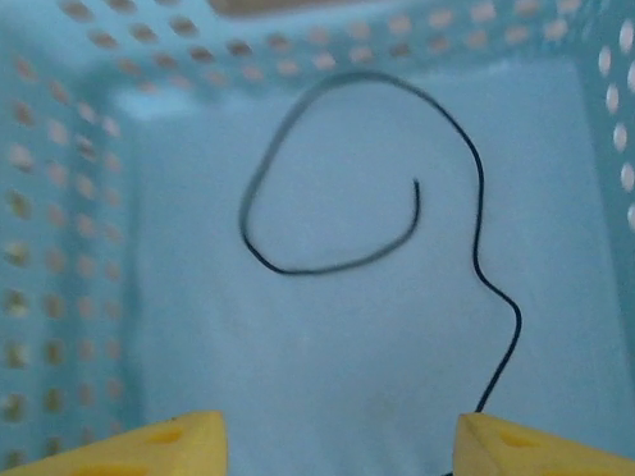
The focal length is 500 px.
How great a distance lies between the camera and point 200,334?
205mm

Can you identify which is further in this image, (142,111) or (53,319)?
(142,111)

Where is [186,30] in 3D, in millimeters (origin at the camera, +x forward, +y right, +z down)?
(176, -45, -71)

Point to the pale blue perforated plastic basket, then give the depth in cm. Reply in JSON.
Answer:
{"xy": [41, 205], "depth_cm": 16.3}

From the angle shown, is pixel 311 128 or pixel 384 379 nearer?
pixel 384 379

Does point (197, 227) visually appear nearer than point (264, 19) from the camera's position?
No

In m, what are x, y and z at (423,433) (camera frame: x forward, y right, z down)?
(0.186, 0.040, 0.074)

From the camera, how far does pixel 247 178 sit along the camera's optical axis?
214 millimetres

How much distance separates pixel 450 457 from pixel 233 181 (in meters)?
0.139

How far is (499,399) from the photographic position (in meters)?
0.184

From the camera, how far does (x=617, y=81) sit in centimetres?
17.0

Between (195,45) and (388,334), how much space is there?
0.423 feet

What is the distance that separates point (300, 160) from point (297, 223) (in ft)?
0.088

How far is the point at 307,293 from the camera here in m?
0.202

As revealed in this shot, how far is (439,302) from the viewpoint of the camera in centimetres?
19.4

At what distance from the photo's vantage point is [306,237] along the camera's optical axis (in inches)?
8.13

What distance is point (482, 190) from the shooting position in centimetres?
19.8

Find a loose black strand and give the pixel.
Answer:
[310,271]

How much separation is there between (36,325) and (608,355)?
0.195m
